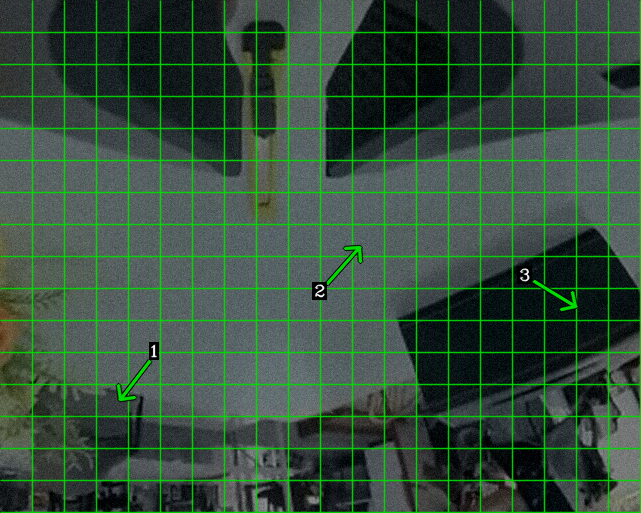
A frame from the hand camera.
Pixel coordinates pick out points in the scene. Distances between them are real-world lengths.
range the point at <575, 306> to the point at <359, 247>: 182 mm
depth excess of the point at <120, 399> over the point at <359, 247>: 889 mm
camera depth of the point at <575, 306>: 229 mm
